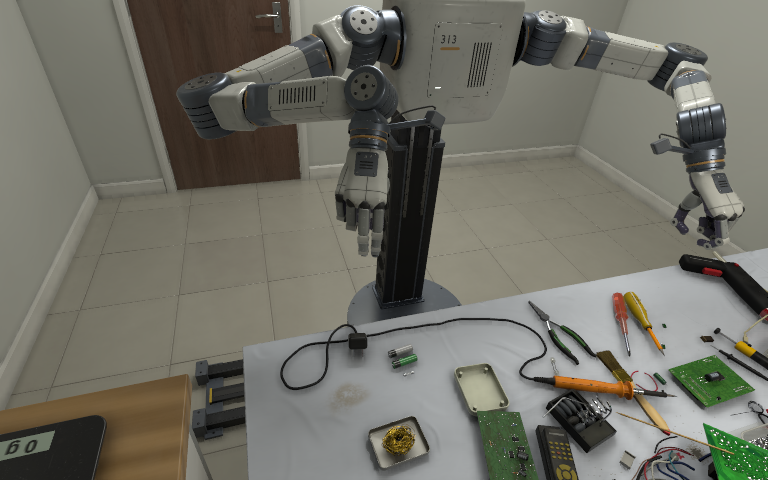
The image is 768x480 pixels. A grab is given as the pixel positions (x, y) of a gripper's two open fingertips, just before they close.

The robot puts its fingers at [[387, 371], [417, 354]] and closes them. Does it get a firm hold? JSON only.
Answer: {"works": true}

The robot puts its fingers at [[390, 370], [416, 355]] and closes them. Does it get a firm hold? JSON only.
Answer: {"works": true}

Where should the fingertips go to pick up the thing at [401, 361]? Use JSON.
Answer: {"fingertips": [[387, 369], [421, 358]]}

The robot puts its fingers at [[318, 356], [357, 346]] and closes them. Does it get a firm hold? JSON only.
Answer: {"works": false, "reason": "finger_hits_object"}

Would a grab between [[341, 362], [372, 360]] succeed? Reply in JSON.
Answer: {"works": false, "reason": "misses"}

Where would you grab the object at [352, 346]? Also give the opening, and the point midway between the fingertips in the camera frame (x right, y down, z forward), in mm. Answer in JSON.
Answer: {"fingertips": [[343, 346], [372, 346]], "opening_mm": 56, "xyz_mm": [-50, 205, 807]}

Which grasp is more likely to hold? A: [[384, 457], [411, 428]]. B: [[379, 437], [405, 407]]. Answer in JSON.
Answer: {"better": "A", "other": "slips"}

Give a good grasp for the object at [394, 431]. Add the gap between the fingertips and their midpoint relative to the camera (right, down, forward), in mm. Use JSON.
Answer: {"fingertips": [[376, 438], [420, 446]], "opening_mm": 71, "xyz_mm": [23, 323, 670]}

